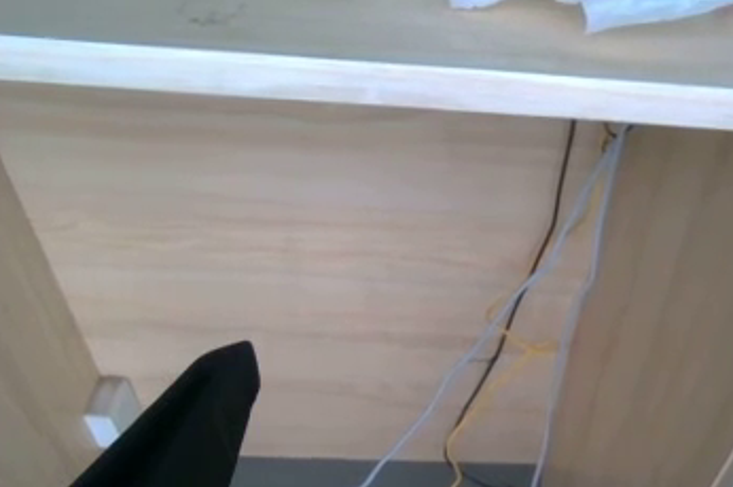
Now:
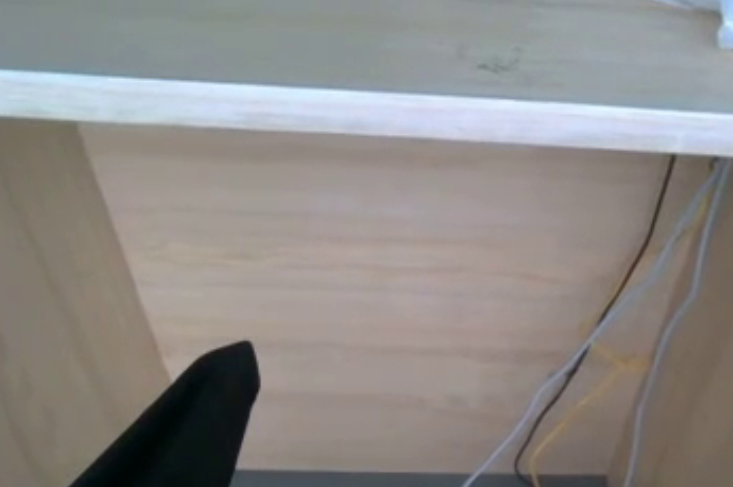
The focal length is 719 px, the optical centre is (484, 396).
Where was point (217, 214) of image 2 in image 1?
[122, 193]
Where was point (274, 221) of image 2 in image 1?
[180, 200]
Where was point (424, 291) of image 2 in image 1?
[337, 273]
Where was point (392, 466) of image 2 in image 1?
[325, 451]
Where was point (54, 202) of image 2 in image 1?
out of view
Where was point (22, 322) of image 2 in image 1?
out of view
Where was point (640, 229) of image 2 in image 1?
[546, 212]
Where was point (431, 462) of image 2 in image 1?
[363, 448]
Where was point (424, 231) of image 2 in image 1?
[330, 212]
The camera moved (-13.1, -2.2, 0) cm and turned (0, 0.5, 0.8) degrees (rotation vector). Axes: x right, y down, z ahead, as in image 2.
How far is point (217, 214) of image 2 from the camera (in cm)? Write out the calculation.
Same point in image 1: (122, 193)
Lens distortion: small
Without the rotation = (122, 193) rotated by (0, -0.5, -0.8) degrees = (111, 197)
Disparity in x = 111 - 217 = -106 px
Pixels from centre = 111 - 484 = -373 px
Depth = (focal length * move right - pixels from centre * move ahead) / disparity = (719 * (-13.1) - (-373) * 0) / (-106) = (-9418.9 - 0) / (-106) = -9418.9 / (-106) = 88.9 cm
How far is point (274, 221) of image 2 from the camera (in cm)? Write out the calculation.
Same point in image 1: (180, 200)
Lens distortion: small
Without the rotation = (180, 200) rotated by (0, -0.5, -0.8) degrees = (170, 204)
Disparity in x = 170 - 274 = -104 px
Pixels from centre = 170 - 484 = -314 px
Depth = (focal length * move right - pixels from centre * move ahead) / disparity = (719 * (-13.1) - (-314) * 0) / (-104) = (-9418.9 - 0) / (-104) = -9418.9 / (-104) = 90.6 cm
